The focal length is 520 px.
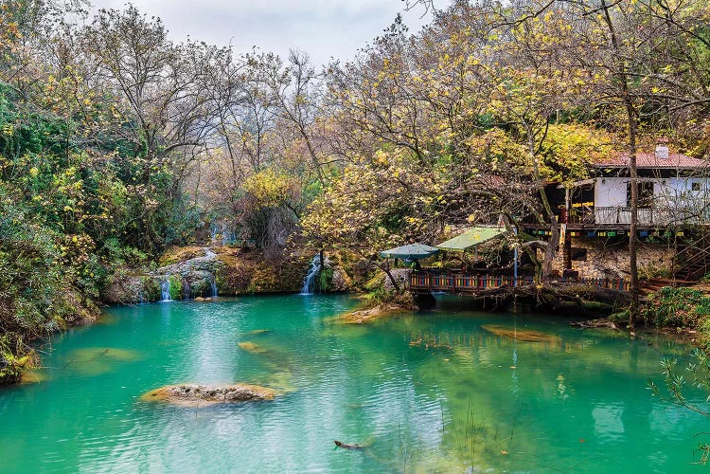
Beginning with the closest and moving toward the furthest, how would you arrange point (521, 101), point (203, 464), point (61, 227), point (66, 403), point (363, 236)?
point (203, 464), point (66, 403), point (521, 101), point (61, 227), point (363, 236)

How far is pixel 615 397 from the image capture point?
453 inches

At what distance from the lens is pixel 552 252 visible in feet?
60.2

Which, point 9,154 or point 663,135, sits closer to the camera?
point 663,135

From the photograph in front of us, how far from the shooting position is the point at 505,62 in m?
25.5

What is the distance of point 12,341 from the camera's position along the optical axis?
1189cm

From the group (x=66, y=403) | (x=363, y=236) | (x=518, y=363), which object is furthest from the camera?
(x=363, y=236)

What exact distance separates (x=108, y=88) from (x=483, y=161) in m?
18.7

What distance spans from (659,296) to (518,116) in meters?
7.66

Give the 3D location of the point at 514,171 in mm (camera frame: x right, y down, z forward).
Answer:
(5570, -2298, 18312)

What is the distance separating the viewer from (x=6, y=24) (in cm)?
1305

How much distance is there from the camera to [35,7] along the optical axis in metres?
21.1

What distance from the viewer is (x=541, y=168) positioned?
2117 cm

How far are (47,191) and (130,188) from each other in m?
6.48

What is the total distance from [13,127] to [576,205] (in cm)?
2201

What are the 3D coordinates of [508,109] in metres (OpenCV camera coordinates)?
(5.27, -4.36, 17.97)

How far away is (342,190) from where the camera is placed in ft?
63.7

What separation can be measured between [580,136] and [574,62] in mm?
6691

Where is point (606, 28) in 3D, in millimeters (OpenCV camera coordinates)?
(6616, -5470, 13805)

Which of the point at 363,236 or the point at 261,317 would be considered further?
the point at 363,236

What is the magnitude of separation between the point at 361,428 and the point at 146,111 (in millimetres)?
25493

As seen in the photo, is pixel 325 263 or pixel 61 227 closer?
pixel 61 227

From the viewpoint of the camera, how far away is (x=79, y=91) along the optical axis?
74.5ft
